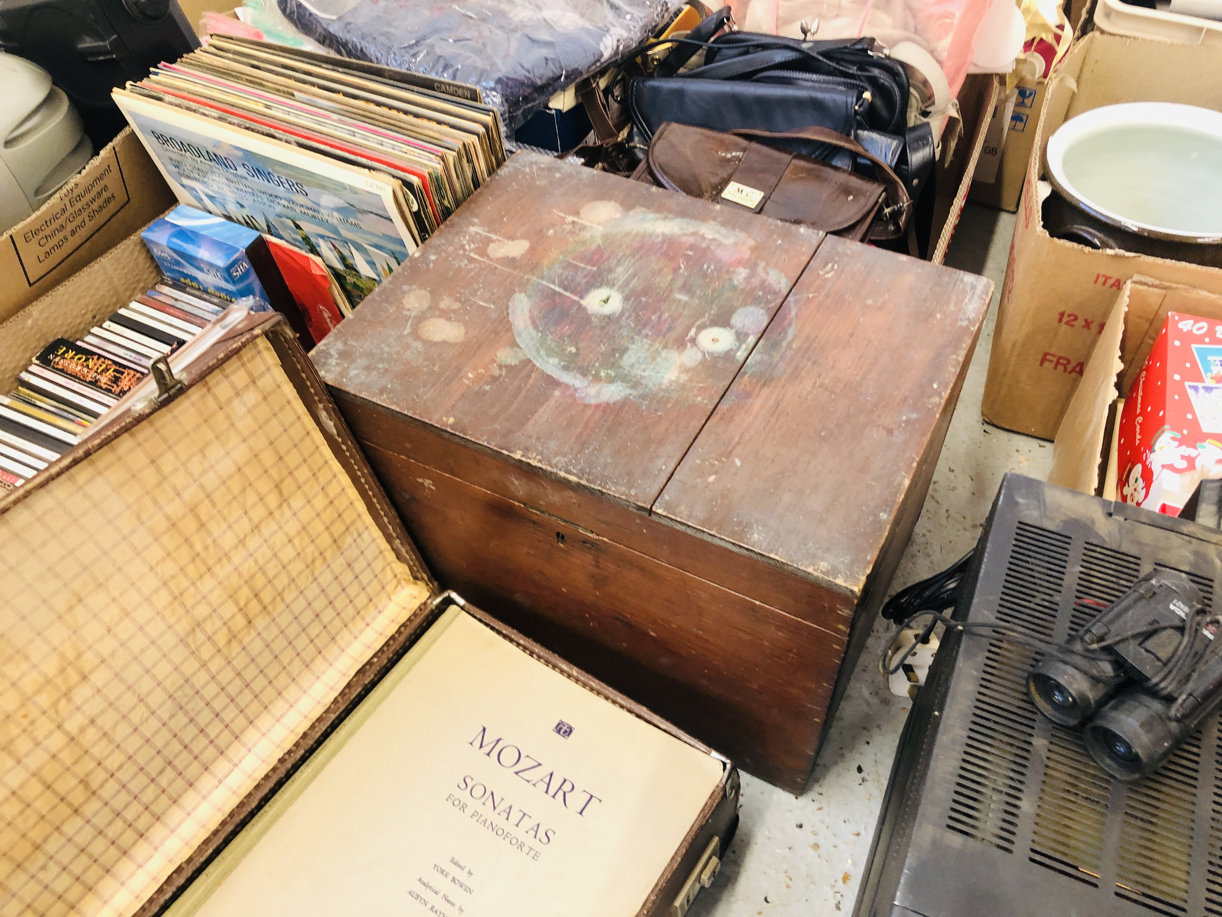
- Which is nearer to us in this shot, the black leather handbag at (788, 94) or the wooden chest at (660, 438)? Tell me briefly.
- That's the wooden chest.
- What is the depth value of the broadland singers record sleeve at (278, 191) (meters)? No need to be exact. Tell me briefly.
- It's 0.90 metres away.
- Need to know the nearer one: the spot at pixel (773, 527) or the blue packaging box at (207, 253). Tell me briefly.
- That's the spot at pixel (773, 527).
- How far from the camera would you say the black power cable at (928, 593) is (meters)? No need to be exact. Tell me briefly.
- Maybe 0.89 metres.
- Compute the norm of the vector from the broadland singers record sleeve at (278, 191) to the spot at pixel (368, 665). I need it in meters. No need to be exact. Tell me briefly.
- Somewhere around 0.42 metres.
